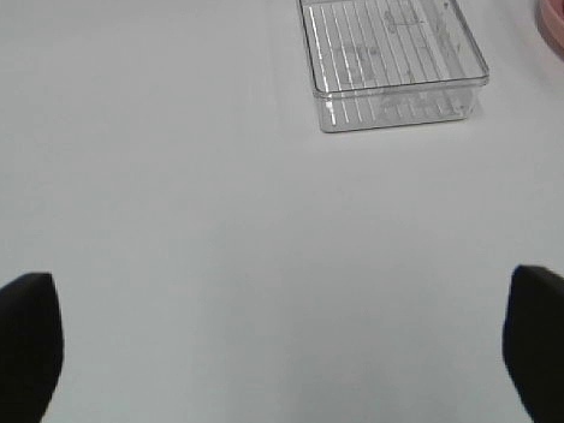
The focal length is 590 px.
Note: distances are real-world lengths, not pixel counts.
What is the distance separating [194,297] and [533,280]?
307 millimetres

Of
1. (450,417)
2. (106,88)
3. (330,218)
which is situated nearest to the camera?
(450,417)

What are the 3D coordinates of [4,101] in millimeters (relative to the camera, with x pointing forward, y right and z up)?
(509, -240, 95)

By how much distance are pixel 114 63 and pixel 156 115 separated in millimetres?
84

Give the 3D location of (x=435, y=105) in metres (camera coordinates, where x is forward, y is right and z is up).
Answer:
(0.465, 0.122, 0.084)

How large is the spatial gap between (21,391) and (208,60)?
0.457 metres

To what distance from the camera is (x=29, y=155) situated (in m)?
0.473

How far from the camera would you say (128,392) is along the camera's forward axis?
1.195ft

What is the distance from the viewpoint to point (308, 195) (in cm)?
44.2

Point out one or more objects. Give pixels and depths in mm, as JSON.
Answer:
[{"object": "tray", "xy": [387, 36], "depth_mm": 542}]

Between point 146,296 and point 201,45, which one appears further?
point 201,45

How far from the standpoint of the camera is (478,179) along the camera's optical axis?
1.459 feet

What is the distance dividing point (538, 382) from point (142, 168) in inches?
15.23

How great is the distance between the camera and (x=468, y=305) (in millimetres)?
388

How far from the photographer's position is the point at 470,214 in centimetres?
42.7

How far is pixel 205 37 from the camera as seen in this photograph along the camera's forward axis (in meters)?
0.550

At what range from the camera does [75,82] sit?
0.520 meters

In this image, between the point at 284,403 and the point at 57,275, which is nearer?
the point at 284,403
